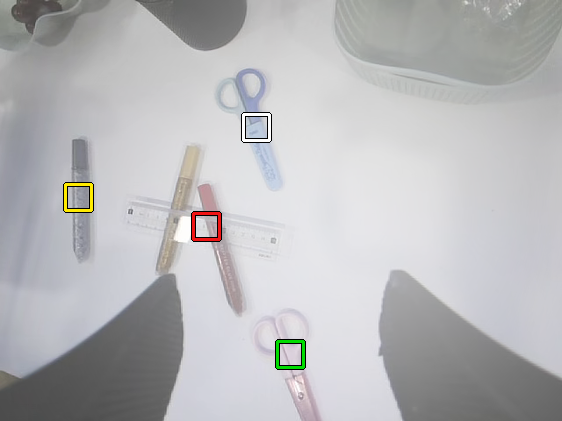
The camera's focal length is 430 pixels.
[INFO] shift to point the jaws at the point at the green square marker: right by 1.3 centimetres, down by 22.0 centimetres
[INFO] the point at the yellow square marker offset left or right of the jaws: left by 20.3 centimetres
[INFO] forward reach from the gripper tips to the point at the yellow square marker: 31.7 centimetres
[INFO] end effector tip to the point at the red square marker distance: 30.3 centimetres
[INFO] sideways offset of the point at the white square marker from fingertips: left by 1.6 centimetres
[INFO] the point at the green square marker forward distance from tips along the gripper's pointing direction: 19.4 centimetres
